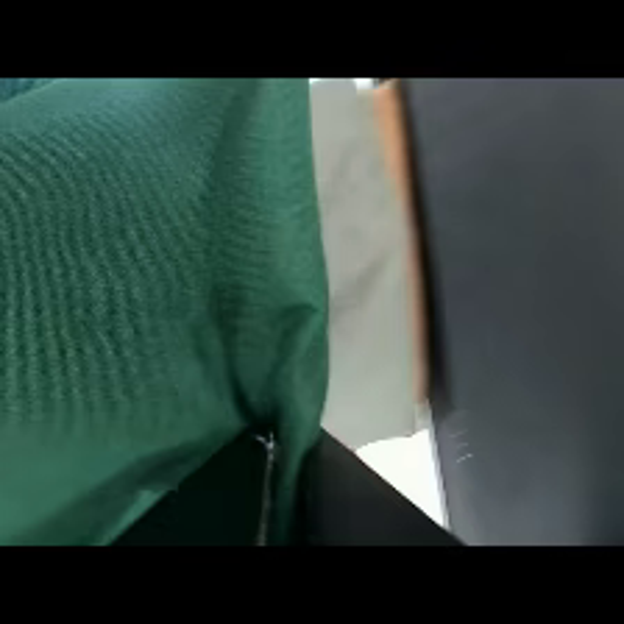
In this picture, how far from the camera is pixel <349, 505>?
0.112m
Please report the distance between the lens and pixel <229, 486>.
0.120m
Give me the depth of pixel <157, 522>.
0.105m
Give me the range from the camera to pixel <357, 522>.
0.106m
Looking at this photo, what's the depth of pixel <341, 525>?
0.107m
